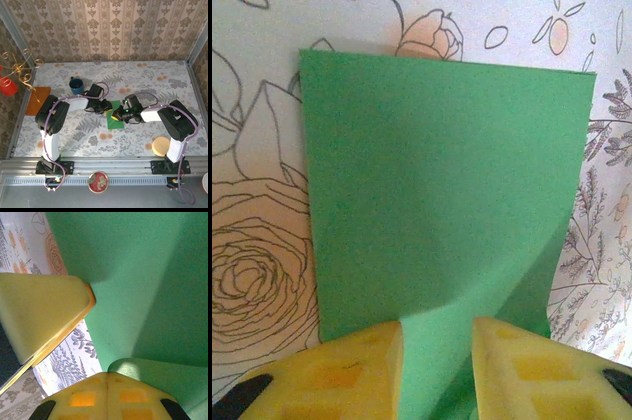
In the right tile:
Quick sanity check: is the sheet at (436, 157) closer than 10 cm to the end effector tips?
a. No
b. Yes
b.
